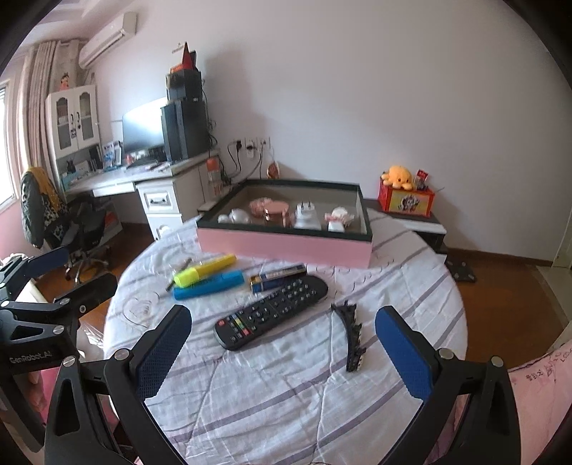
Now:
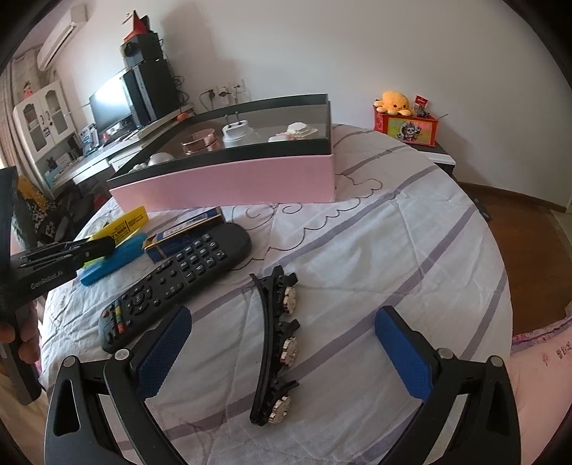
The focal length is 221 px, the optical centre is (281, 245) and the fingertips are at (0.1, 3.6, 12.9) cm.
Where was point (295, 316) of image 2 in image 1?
[358, 323]
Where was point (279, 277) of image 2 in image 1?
[348, 305]
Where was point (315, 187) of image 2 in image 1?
[358, 260]
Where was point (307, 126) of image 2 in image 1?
[347, 212]
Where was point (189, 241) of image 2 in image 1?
[284, 282]
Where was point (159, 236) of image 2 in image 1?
[262, 276]
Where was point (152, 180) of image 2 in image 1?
[241, 234]
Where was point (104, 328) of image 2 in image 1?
[225, 332]
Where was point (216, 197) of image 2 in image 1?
[293, 255]
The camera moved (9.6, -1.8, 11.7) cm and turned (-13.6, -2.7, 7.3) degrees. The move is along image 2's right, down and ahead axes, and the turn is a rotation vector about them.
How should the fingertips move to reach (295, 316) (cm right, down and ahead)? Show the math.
In image 1: (358, 323)
Lens distortion: too large to triangulate
Depth ≈ 11.8 cm
Right of the camera = (x - centre x) × depth / focal length = (295 - 281) × 11.8 / 221 = 0.7 cm
Down from the camera = (y - centre y) × depth / focal length = (316 - 245) × 11.8 / 221 = 3.8 cm
From the fingertips = (right, down, depth) - fingertips = (0.7, 3.8, 11.8) - (0.1, 3.6, 12.9) = (0.6, 0.2, -1.1) cm
Between the fingers? yes
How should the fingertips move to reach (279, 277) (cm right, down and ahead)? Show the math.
In image 1: (348, 305)
Lens distortion: too large to triangulate
Depth ≈ 13.0 cm
Right of the camera = (x - centre x) × depth / focal length = (279 - 281) × 13.0 / 221 = -0.1 cm
Down from the camera = (y - centre y) × depth / focal length = (277 - 245) × 13.0 / 221 = 1.9 cm
From the fingertips = (right, down, depth) - fingertips = (-0.1, 1.9, 13.0) - (0.1, 3.6, 12.9) = (-0.2, -1.7, 0.1) cm
Between the fingers? maybe
